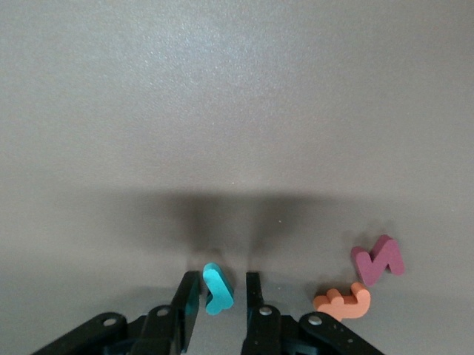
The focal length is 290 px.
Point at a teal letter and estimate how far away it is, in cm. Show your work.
Location: (216, 288)
Endpoints: (215, 263), (220, 311)
Span in pixels = sqrt((220 - 215)^2 + (311 - 263)^2) = 48 px
Actual span ≈ 2.6 cm
Distance from the camera = focal length * actual span / span in pixels = 290 * 2.6 / 48 = 15.7 cm
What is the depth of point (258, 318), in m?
0.113
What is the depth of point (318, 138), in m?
0.152
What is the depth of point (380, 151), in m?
0.155
